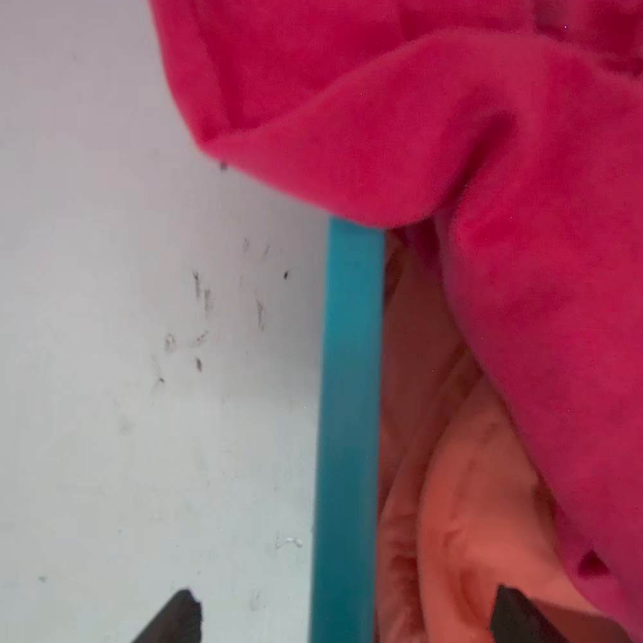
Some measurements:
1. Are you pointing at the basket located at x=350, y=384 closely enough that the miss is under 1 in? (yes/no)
no
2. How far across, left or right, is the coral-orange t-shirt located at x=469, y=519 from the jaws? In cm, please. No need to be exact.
4 cm right, roughly.
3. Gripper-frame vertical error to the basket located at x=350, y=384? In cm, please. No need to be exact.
Shift 4 cm up.
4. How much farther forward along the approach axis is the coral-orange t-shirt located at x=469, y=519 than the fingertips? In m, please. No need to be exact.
Something like 0.04 m.
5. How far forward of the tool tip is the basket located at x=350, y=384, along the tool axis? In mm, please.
That'd be 20 mm.
